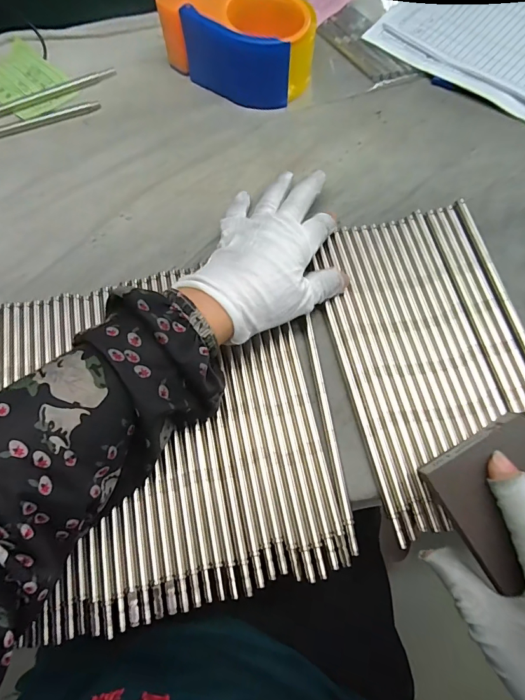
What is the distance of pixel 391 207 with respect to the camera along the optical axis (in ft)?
1.14

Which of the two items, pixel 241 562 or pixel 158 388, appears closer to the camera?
pixel 158 388

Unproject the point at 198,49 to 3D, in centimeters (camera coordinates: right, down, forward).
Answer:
(-5.9, -27.8, 38.2)

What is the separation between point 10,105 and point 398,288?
1.382 feet

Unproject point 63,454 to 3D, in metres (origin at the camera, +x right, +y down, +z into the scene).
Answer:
(-0.097, 0.051, 0.194)

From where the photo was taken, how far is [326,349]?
0.980ft

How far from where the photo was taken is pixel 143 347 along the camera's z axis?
8.69 inches

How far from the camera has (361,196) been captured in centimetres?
35.1

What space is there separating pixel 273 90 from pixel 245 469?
1.136ft

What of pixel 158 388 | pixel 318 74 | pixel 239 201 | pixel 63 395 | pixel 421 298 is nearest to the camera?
pixel 63 395

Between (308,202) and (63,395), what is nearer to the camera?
(63,395)

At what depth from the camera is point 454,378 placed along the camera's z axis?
0.28 meters

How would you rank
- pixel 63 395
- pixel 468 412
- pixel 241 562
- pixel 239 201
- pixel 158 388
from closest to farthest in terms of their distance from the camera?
pixel 63 395 → pixel 158 388 → pixel 241 562 → pixel 468 412 → pixel 239 201

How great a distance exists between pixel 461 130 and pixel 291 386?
29.6 centimetres

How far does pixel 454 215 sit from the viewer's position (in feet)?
1.11

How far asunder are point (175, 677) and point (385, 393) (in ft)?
0.74

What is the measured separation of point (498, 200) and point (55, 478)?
392 mm

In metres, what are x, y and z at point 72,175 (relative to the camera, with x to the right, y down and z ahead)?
(-0.175, -0.159, 0.376)

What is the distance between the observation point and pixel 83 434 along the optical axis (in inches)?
7.91

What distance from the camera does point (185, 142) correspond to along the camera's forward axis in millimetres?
385

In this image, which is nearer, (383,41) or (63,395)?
(63,395)

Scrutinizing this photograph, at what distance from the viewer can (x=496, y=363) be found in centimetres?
28.6

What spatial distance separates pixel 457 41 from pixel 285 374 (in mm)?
394
